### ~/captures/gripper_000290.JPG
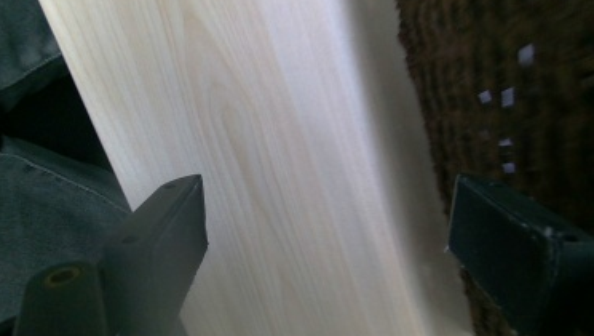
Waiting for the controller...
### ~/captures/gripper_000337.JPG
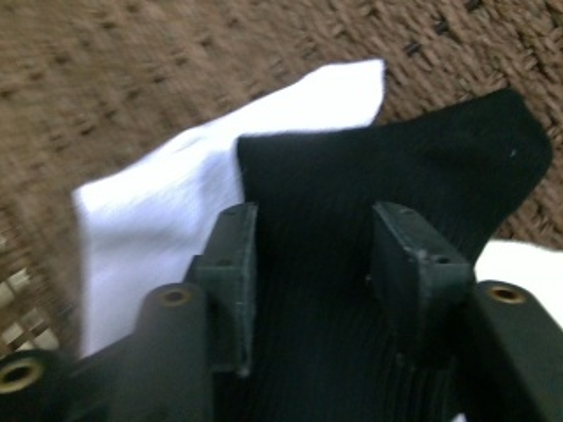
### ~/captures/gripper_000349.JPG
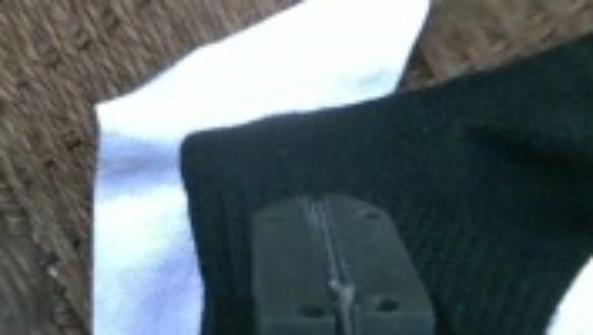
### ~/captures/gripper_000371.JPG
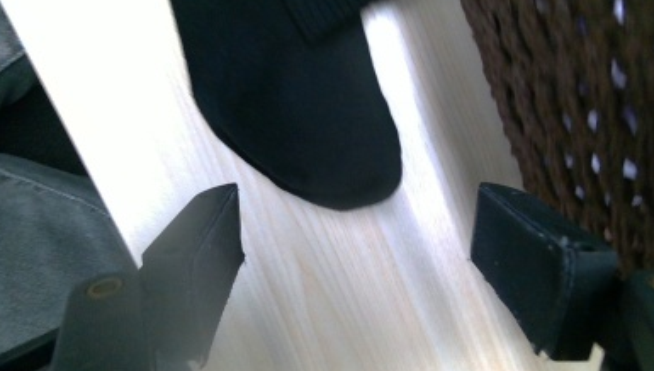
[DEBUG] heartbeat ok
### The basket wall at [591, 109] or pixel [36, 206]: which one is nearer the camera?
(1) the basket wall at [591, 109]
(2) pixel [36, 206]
(1) the basket wall at [591, 109]

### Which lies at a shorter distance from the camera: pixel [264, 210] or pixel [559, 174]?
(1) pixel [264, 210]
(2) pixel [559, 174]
(2) pixel [559, 174]

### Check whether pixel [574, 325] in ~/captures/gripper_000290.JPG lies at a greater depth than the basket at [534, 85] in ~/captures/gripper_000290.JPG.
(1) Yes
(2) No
(2) No

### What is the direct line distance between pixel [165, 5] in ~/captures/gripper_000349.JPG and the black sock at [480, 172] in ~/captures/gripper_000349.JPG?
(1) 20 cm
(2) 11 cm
(2) 11 cm

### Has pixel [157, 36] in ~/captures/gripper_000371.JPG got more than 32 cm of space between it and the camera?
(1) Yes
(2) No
(2) No

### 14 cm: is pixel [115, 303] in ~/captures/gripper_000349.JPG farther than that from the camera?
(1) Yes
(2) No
(1) Yes

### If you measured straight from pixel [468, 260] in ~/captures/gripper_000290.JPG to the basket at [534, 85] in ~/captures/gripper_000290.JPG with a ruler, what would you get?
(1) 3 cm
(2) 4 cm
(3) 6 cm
(3) 6 cm

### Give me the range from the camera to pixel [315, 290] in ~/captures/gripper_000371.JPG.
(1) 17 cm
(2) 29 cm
(1) 17 cm

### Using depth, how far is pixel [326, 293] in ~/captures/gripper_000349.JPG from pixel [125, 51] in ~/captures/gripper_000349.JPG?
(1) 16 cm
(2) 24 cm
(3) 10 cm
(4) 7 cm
(1) 16 cm

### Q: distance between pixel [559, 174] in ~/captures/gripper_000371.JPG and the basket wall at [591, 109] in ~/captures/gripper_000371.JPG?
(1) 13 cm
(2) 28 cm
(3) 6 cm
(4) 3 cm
(4) 3 cm

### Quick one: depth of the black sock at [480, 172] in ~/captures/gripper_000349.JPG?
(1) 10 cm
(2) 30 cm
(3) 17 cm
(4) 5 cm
(3) 17 cm

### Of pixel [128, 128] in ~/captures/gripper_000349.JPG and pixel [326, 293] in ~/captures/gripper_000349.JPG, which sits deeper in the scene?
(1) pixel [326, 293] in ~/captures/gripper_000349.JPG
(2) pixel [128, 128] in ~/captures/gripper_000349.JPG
(2) pixel [128, 128] in ~/captures/gripper_000349.JPG

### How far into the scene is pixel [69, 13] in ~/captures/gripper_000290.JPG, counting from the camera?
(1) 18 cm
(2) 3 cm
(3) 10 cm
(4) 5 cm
(1) 18 cm

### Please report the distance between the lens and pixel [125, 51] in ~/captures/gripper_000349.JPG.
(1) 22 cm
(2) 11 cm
(1) 22 cm

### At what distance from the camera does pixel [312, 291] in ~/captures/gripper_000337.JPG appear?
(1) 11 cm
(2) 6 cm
(1) 11 cm

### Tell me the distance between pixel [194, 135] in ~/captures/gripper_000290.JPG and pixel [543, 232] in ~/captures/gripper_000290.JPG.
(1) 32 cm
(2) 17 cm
(2) 17 cm

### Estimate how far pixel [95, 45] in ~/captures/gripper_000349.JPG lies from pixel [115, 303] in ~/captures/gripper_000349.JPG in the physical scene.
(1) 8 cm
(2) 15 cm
(1) 8 cm

